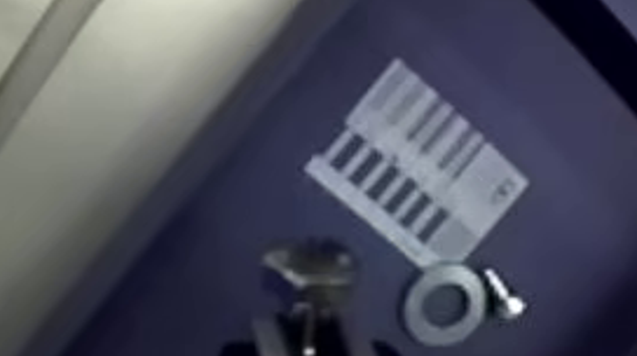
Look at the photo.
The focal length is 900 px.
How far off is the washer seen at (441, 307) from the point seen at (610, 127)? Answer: 6.7 cm
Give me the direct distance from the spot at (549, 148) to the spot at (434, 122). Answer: 3.4 cm
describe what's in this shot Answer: A blurry view of a dark bluish surface with a pale slotted piece, a grey ring, a small shiny screw-like part and a shiny dark metallic object near the gripper, with a light-coloured edge on the left.
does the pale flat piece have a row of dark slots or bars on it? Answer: Yes, a row of dark bars runs along it.
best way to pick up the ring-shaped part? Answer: Grip it by its outer edge, or put one finger through the hole and pinch the rim, keeping clear of the parts next to it.
